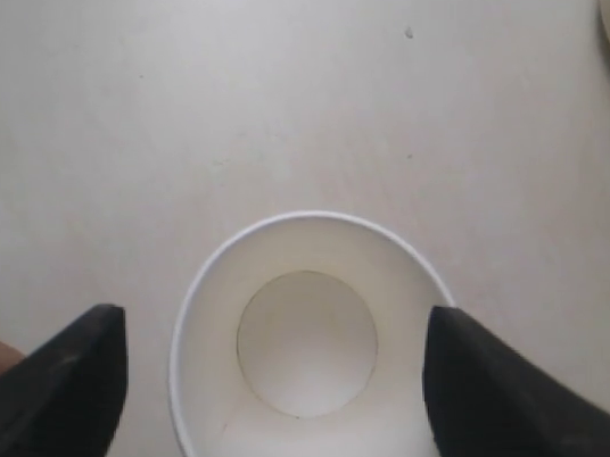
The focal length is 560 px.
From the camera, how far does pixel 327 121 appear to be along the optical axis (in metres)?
0.24

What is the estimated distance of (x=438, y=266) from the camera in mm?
230

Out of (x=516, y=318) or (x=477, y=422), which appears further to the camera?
(x=516, y=318)

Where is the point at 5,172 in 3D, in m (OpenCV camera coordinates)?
(-0.124, -0.023, 0.227)

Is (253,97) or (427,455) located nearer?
(427,455)

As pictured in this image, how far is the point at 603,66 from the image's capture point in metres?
0.25

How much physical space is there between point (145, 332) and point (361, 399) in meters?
0.09

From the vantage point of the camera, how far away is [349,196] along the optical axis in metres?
0.23

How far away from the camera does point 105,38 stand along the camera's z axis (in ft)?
0.79

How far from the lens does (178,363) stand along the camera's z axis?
0.14 meters

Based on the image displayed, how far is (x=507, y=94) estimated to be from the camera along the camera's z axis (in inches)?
9.59

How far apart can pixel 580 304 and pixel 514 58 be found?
10.7 centimetres

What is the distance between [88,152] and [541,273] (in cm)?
19.1

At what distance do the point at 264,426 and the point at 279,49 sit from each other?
153 millimetres

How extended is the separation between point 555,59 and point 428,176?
78 mm

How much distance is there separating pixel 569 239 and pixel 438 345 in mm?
147

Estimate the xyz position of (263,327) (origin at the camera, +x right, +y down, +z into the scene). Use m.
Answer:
(-0.016, 0.039, 0.222)

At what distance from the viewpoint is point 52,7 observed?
0.788ft

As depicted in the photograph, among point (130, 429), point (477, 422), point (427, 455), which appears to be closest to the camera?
point (477, 422)

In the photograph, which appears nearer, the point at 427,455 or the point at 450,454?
the point at 450,454

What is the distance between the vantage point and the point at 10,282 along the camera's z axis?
0.723ft

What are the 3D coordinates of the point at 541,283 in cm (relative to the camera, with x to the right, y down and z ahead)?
(9.4, 2.2, 23.1)

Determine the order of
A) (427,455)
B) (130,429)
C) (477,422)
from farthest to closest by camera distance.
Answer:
(130,429) → (427,455) → (477,422)
